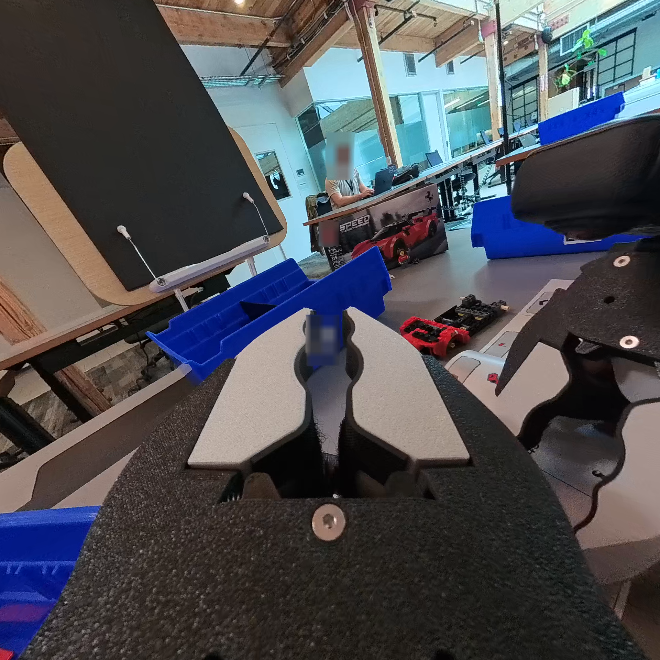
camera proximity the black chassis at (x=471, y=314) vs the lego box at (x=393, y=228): The black chassis.
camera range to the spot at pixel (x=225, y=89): 4.32 metres.
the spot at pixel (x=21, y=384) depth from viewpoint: 3.32 metres.
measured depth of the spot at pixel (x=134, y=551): 0.05 metres.
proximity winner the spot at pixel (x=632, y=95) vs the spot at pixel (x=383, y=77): The spot at pixel (x=632, y=95).
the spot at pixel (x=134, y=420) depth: 0.40 metres.
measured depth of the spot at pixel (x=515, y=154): 1.34 metres.
